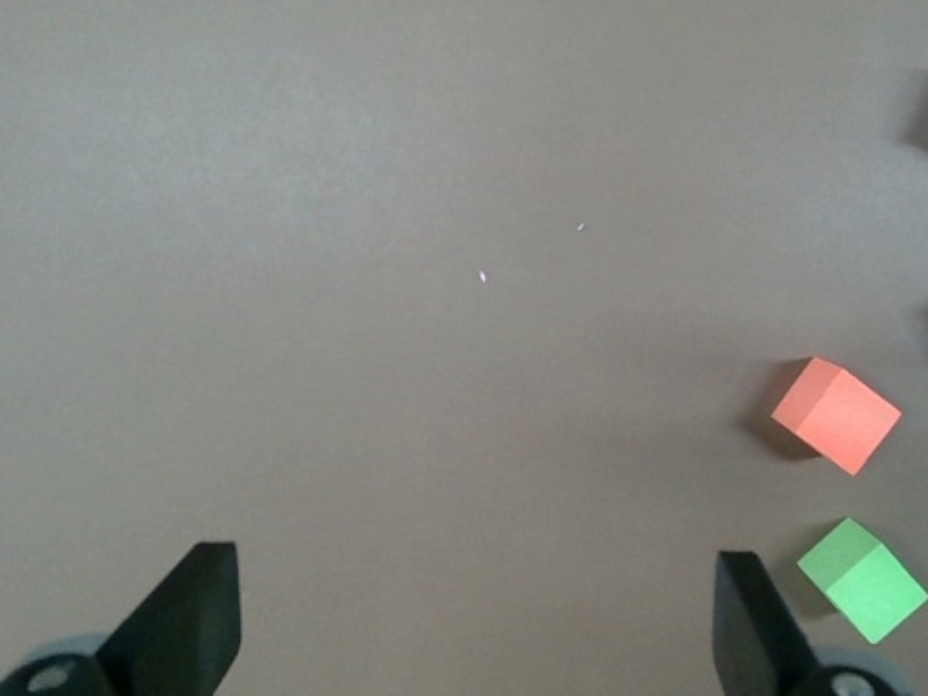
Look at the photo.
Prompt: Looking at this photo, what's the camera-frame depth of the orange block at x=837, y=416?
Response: Approx. 24.6 in

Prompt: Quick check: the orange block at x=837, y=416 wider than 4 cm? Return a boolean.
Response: True

